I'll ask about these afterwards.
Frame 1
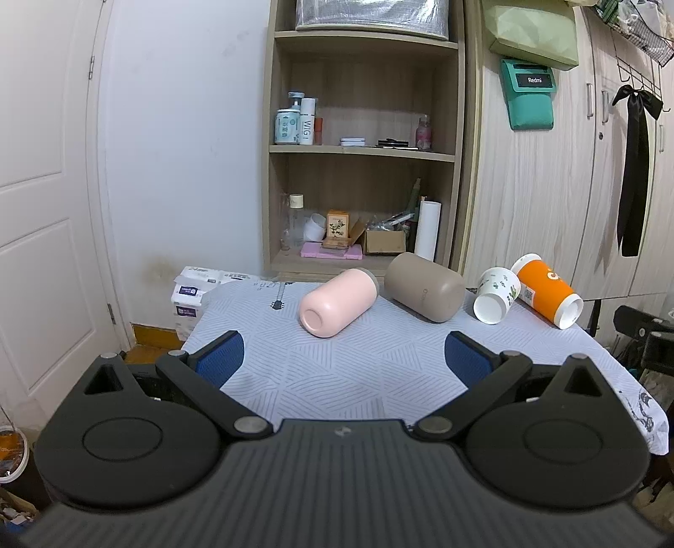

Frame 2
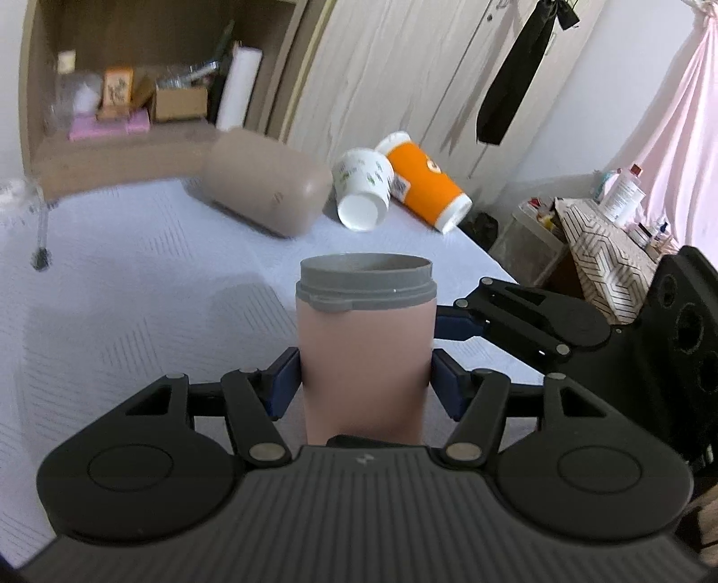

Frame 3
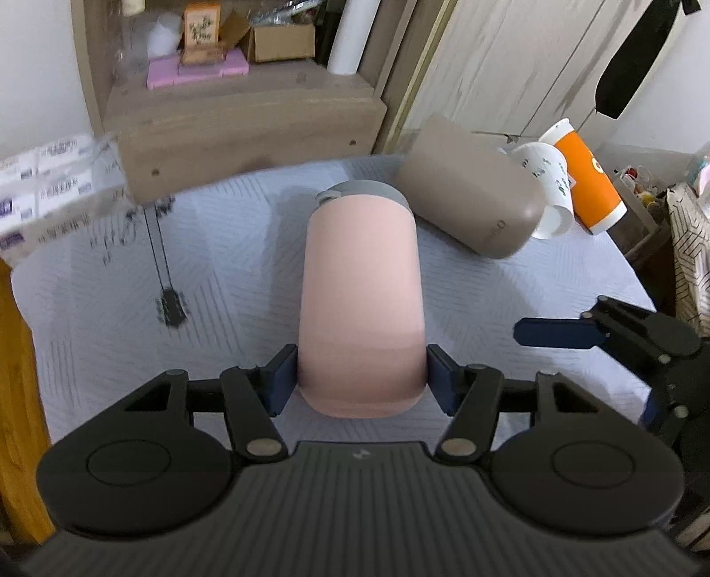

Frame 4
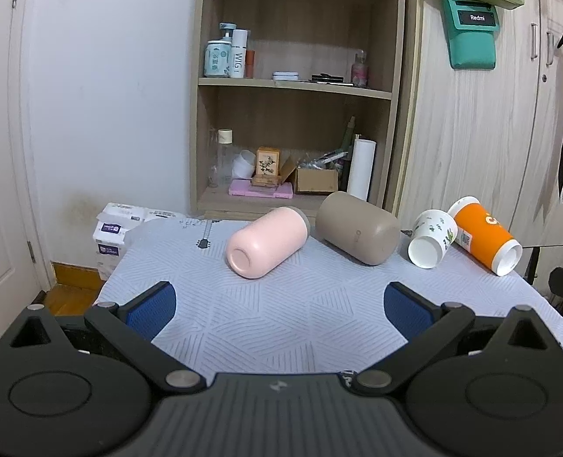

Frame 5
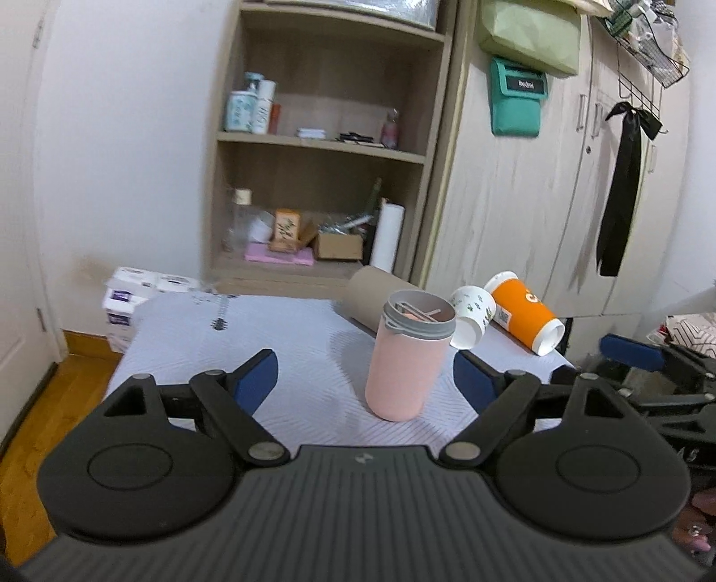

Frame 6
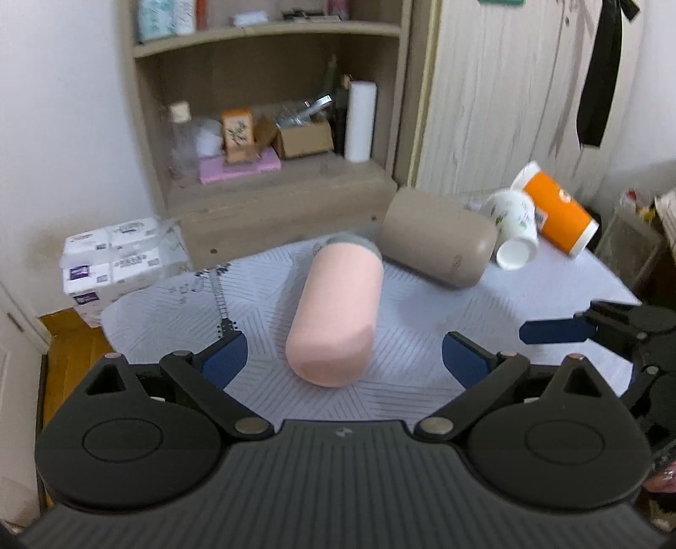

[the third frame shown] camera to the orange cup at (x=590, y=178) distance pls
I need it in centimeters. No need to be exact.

31 cm

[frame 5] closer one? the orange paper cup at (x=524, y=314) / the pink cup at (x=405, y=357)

The pink cup

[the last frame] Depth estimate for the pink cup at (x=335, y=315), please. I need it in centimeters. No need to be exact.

21 cm

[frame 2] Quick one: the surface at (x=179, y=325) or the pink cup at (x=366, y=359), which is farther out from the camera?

The surface at (x=179, y=325)

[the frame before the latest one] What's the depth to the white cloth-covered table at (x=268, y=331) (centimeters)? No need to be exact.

39 cm

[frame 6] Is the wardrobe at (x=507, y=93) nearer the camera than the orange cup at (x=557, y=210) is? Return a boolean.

False

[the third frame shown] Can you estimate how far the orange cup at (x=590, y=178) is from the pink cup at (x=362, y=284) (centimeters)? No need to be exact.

34 cm

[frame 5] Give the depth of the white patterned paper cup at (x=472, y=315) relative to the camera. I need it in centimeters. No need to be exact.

42 cm

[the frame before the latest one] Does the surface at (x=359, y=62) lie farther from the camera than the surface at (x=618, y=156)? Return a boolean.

True

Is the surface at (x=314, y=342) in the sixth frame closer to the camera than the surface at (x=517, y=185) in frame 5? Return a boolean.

True

